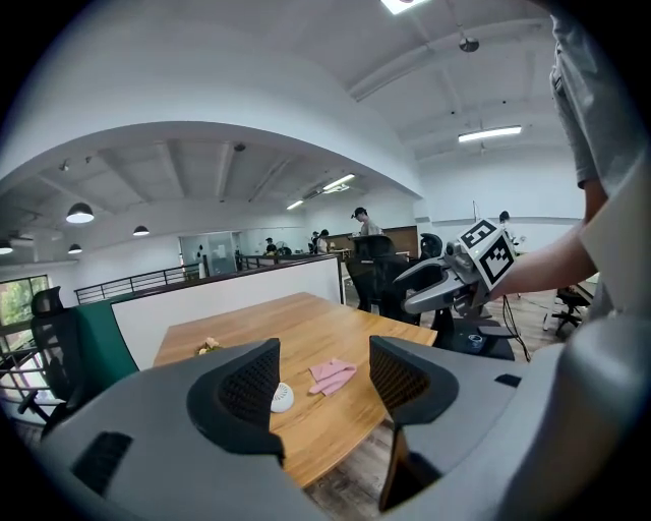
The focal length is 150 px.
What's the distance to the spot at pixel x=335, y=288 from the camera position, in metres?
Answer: 1.562m
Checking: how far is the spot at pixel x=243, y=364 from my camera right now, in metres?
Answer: 0.060m
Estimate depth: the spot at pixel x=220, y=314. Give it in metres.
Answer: 0.871m
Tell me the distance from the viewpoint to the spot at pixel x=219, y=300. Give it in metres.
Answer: 0.891m
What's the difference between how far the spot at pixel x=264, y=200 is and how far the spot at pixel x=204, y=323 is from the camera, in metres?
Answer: 4.348m
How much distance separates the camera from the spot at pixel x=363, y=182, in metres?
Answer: 4.601m
